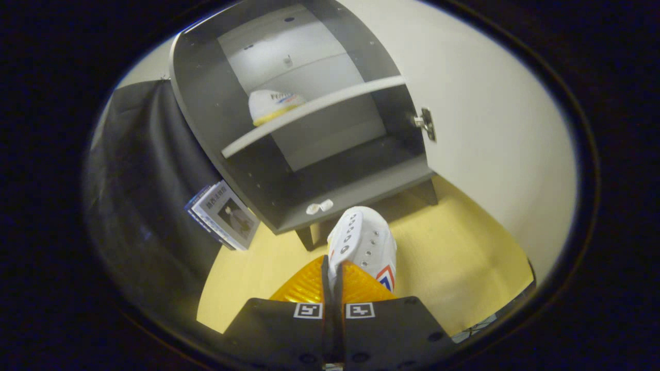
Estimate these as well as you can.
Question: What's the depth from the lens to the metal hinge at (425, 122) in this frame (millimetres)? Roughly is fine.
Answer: about 220 millimetres

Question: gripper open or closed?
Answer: Closed on something

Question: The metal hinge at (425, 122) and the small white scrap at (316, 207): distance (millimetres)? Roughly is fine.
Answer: about 270 millimetres

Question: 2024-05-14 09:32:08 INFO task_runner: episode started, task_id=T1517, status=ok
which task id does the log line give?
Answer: The task id is T1517.

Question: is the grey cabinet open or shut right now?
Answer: The cabinet is open.

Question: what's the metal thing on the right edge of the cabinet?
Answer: A metal hinge

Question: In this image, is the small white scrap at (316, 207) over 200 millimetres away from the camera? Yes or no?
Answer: yes

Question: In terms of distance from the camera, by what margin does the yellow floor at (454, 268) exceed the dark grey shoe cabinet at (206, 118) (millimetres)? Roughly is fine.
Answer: about 32 millimetres

